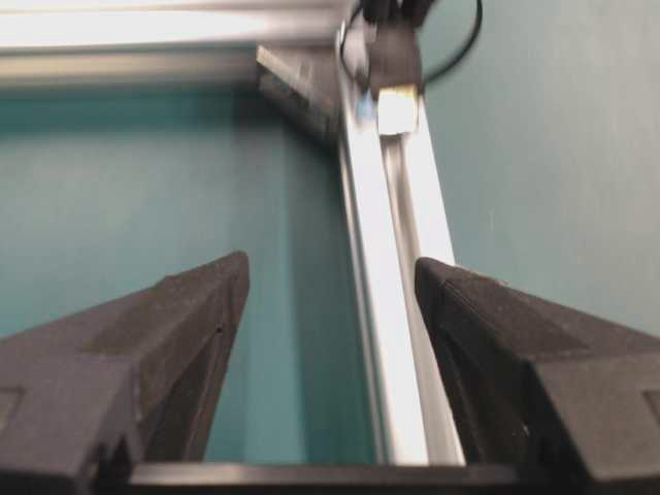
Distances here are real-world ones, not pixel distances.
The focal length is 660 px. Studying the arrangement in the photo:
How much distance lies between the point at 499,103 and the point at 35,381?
0.785 feet

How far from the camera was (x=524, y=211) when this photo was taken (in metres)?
0.252

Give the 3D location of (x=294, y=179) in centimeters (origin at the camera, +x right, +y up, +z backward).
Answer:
(-0.9, 2.4, -25.0)

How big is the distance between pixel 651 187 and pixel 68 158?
0.228m

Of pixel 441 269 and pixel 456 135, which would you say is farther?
pixel 456 135

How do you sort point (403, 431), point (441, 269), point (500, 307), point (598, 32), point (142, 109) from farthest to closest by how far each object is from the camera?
point (598, 32)
point (142, 109)
point (403, 431)
point (441, 269)
point (500, 307)

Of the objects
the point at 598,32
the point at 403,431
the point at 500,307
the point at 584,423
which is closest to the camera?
the point at 584,423

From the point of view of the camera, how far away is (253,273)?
0.759 ft

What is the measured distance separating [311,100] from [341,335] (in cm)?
8.6

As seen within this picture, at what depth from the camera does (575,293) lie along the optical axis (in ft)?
0.783

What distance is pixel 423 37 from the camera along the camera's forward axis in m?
0.286

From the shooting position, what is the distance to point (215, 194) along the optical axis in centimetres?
24.5

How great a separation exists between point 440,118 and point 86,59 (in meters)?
0.140

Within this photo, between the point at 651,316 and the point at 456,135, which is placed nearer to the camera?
the point at 651,316

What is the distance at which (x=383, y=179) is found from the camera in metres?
0.221

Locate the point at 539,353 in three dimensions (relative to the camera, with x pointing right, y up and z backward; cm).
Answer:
(2.8, -1.4, -8.3)

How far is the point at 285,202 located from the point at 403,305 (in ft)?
0.220

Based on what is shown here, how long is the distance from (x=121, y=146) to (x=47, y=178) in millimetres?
29

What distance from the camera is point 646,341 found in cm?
8.5

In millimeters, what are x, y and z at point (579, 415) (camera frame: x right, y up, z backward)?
(28, -19, -71)

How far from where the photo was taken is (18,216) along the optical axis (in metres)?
0.234

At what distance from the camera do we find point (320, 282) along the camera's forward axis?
23.3 centimetres

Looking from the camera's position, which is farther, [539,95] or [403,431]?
[539,95]
